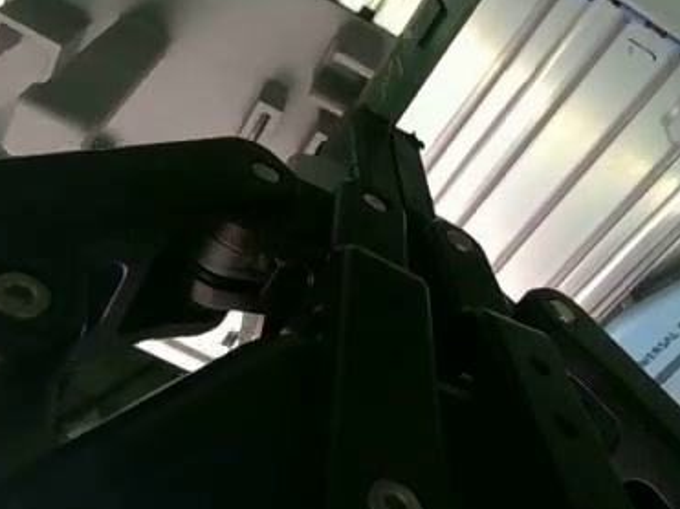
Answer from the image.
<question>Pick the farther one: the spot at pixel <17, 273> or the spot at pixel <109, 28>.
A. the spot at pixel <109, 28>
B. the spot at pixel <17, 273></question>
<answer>A. the spot at pixel <109, 28></answer>
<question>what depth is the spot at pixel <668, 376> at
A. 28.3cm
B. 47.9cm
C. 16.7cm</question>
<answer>B. 47.9cm</answer>
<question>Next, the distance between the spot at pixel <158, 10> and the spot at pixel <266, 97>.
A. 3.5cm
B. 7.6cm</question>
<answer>B. 7.6cm</answer>
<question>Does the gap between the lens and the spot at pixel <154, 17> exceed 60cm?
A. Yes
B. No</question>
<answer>B. No</answer>
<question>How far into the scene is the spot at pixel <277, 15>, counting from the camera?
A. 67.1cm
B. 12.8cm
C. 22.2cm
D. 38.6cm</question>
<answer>D. 38.6cm</answer>
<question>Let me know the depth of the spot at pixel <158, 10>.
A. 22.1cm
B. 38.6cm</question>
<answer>B. 38.6cm</answer>
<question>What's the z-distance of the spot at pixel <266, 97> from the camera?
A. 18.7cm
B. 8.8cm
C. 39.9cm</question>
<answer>C. 39.9cm</answer>
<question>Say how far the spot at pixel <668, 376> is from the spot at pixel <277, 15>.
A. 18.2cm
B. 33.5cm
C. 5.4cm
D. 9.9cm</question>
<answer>B. 33.5cm</answer>
